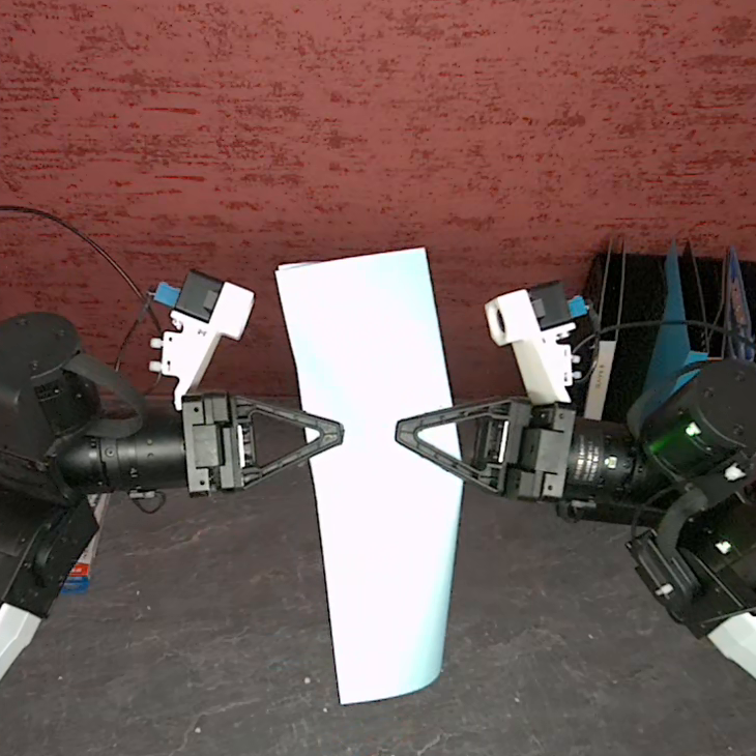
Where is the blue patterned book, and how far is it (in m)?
(738, 319), 0.911 m
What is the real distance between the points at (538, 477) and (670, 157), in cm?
68.9
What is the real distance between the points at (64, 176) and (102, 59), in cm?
16.4
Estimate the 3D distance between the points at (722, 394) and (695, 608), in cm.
14.4
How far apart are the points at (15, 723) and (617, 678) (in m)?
0.74
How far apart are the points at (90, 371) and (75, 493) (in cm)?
8.3
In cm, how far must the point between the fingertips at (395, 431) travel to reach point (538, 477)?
9.9
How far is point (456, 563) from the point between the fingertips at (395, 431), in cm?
10.4
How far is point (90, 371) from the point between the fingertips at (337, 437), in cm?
17.2
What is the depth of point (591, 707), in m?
0.91
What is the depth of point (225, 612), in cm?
99.3
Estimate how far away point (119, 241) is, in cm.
102.9
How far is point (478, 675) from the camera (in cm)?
93.6
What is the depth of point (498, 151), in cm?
93.4
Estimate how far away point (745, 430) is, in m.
0.43
